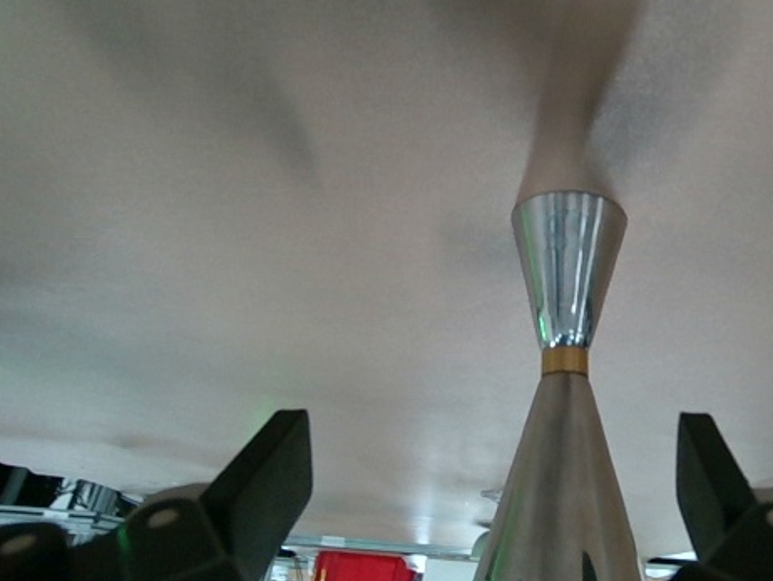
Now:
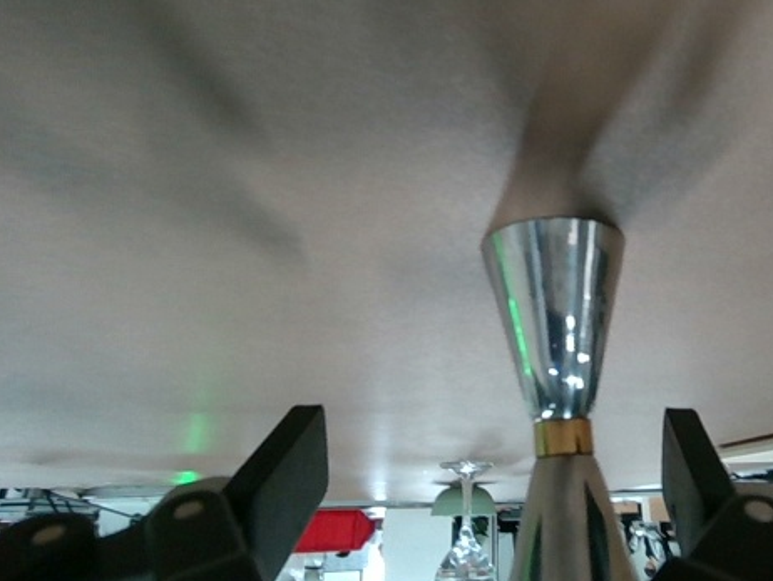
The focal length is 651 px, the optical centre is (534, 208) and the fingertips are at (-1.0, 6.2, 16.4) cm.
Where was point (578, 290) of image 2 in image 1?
[585, 246]
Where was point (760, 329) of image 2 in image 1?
[765, 330]
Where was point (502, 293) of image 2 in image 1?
[526, 250]
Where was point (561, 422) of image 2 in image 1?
[563, 348]
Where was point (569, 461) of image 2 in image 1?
[568, 381]
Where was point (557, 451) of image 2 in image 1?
[557, 369]
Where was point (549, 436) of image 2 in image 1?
[551, 358]
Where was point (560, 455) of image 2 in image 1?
[560, 373]
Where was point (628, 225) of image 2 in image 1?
[628, 203]
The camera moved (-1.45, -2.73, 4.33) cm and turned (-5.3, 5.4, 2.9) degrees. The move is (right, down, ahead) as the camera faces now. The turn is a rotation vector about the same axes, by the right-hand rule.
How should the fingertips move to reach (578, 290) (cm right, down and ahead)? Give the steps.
In image 1: (585, 246)
Lens distortion: small
Without the rotation = (585, 246) rotated by (5.3, -5.4, -2.9) degrees = (524, 185)
Disparity in y = 185 - 290 = -105 px
Pixels from centre = 185 - 208 = -23 px
Depth = (focal length * move down - pixels from centre * move ahead) / disparity = (651 * (-2.73) - (-23) * 4.33) / (-105) = (-1777.23 - (-99.59)) / (-105) = -1677.64 / (-105) = 16.0 cm
Right of the camera = (x - centre x) * depth / focal length = (578 - 534) * 16.0 / 651 = 1.1 cm
Down from the camera = (y - centre y) * depth / focal length = (290 - 208) * 16.0 / 651 = 2.0 cm
Offset = (right, down, depth) - fingertips = (1.1, 2.0, 16.0) - (-1.0, 6.2, 16.4) = (2.1, -4.2, -0.4) cm
Between the fingers? no
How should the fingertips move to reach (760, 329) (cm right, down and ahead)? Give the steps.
In image 1: (765, 330)
Lens distortion: small
Without the rotation = (765, 330) rotated by (5.3, -5.4, -2.9) degrees = (700, 256)
Disparity in y = 256 - 329 = -73 px
Pixels from centre = 256 - 208 = 48 px
Depth = (focal length * move down - pixels from centre * move ahead) / disparity = (651 * (-2.73) - 48 * 4.33) / (-73) = (-1777.23 - 207.84) / (-73) = -1985.07 / (-73) = 27.2 cm
Right of the camera = (x - centre x) * depth / focal length = (760 - 534) * 27.2 / 651 = 9.4 cm
Down from the camera = (y - centre y) * depth / focal length = (329 - 208) * 27.2 / 651 = 5.1 cm
Offset = (right, down, depth) - fingertips = (9.4, 5.1, 27.2) - (-1.0, 6.2, 16.4) = (10.4, -1.1, 10.8) cm
Between the fingers? no
